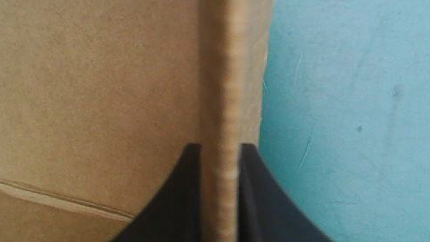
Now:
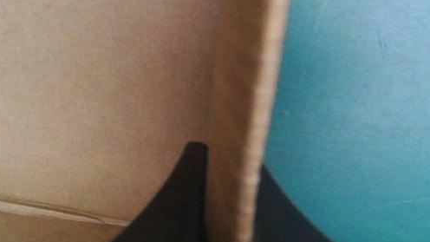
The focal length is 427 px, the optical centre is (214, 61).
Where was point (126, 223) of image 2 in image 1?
[131, 201]
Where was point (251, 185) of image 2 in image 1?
on the gripper
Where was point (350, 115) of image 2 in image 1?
[259, 125]
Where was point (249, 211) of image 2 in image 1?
on the gripper
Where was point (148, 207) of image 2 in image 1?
on the gripper
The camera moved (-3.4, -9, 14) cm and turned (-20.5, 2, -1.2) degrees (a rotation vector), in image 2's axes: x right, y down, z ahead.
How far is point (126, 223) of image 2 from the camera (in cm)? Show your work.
Same point in image 1: (131, 201)
Lens distortion: small
With the camera's turn undone = (131, 201) rotated by (20.5, -2, 1.2) degrees = (118, 42)
Parallax in y = 42 − 223 = -181 px
Pixels from centre = 42 − 61 = -19 px
Depth = (focal length × move down − pixels from centre × move ahead) / parallax = (427 × (-9) − (-19) × 14) / (-181) = (-3843 − (-266)) / (-181) = -3577 / (-181) = 19.8 cm
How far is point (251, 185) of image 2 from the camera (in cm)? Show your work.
Same point in image 1: it moves with the camera, so can't triangulate
Depth by eye ≈ 9.4 cm
